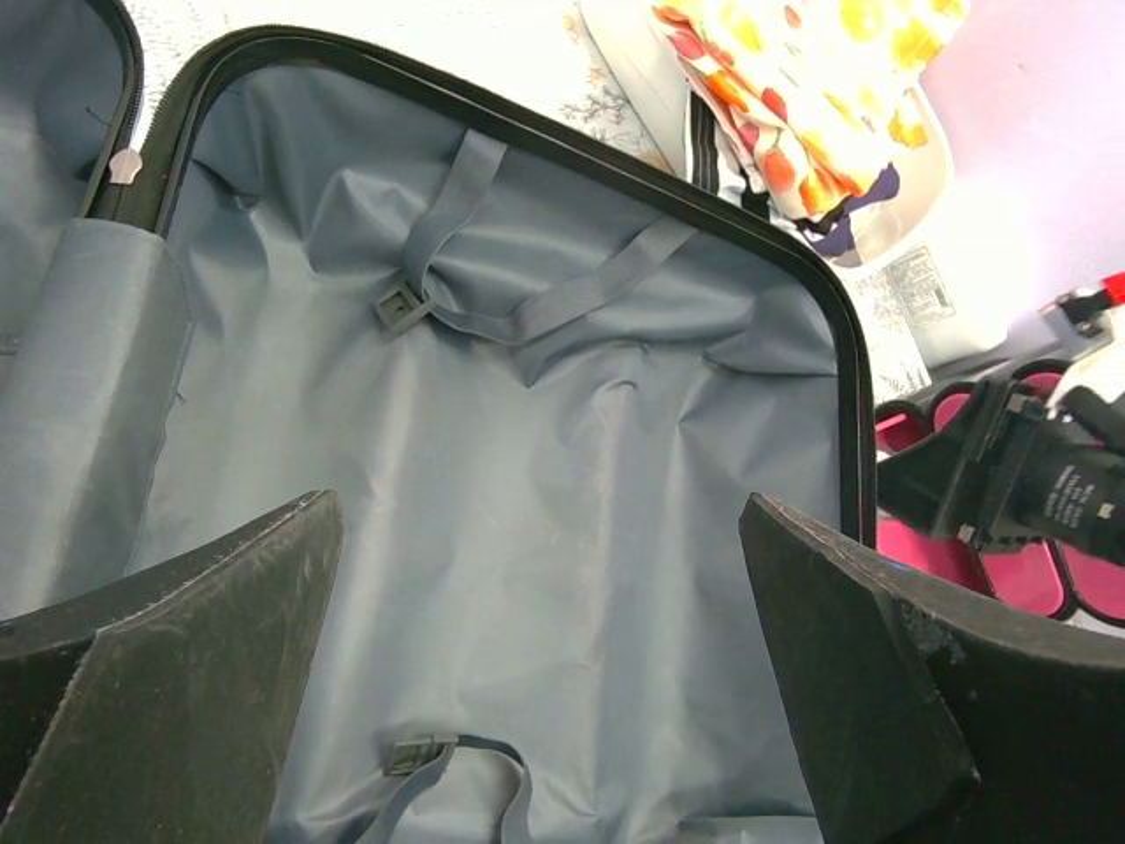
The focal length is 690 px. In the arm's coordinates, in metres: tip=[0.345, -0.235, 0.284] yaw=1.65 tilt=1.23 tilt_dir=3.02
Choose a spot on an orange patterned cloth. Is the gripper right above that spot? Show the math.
Orange patterned cloth: pixel (802, 80)
Going straight down, the gripper lands at: (313, 584)
Error right in the image ≈ 0.245 m
Error up in the image ≈ 0.323 m
Image right, in the arm's axes = (cos(yaw), sin(yaw)) = (cos(1.65), sin(1.65)) = (-0.079, 0.997)
Image up, in the arm's axes = (-sin(yaw), cos(yaw)) = (-0.997, -0.079)
Move = error right × image right + error up × image up = 0.245 × (-0.079, 0.997) + 0.323 × (-0.997, -0.079) = (-0.341, 0.219) m
New position = tip + move = (0.345, -0.235) + (-0.341, 0.219) = (0.004, -0.016) m
Length of the move = √((-0.341)² + 0.219²) = 0.405 m
Lined up (within 0.02 m)? 0.405 ≥ 0.02, so no
